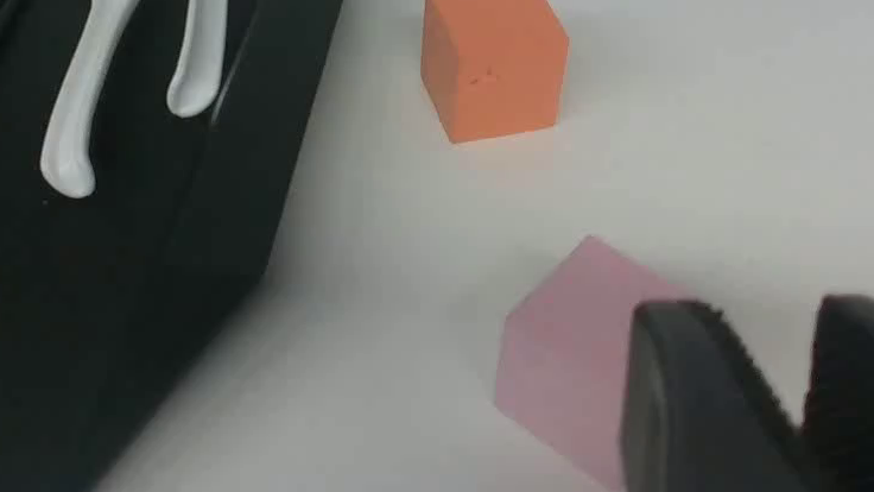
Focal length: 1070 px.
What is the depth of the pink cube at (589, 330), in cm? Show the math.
Physical size ≈ 4.8 cm
Edge pixels: (548, 445), (618, 251)
Size in the image = √((618 - 548)² + (445 - 251)²) = 206 px
Distance from the camera = focal length · physical size / size in the image = 1070 · 4.8 / 206 = 24.9 cm
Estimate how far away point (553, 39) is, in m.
0.30
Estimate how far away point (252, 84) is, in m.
0.32
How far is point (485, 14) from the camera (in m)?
0.31
